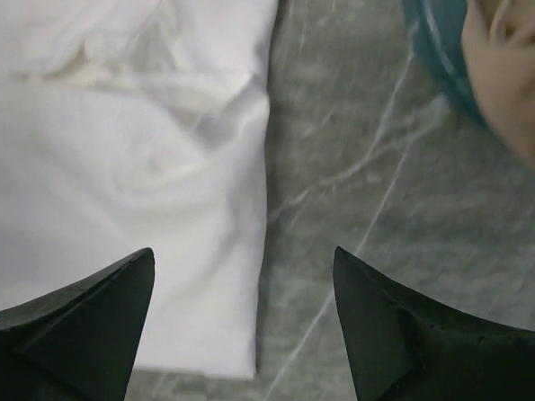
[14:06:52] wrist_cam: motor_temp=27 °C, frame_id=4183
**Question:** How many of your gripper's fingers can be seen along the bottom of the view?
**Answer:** Two

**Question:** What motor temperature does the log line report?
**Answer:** 27 °C

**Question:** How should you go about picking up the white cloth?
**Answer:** Pinch a raised fold gently between your fingers and lift it slowly.

**Question:** L/R offset to the spot at pixel x=508, y=62 from the tips?
**Answer:** 3.6 inches to the right

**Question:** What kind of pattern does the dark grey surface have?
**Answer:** Pale, marble-like veins

